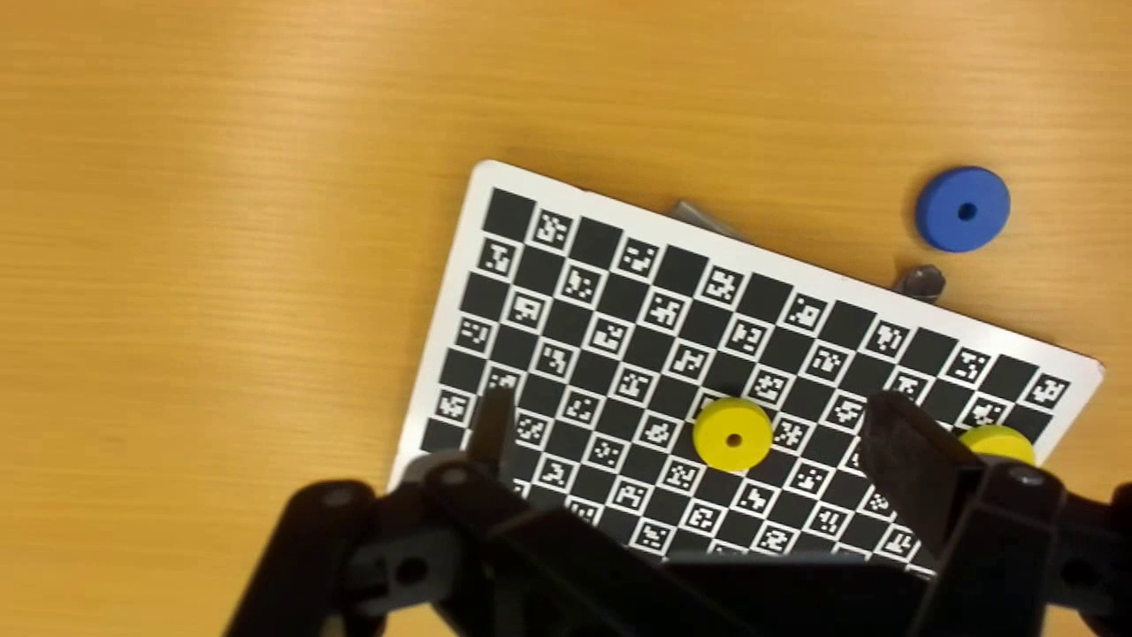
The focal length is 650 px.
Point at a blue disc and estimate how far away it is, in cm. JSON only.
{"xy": [965, 197], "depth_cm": 28.5}
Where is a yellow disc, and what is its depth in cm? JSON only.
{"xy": [732, 423], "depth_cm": 30.6}
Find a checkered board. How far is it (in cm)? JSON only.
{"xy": [619, 312], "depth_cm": 29.9}
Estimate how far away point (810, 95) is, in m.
0.285
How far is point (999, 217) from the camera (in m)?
0.287
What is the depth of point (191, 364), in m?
0.331
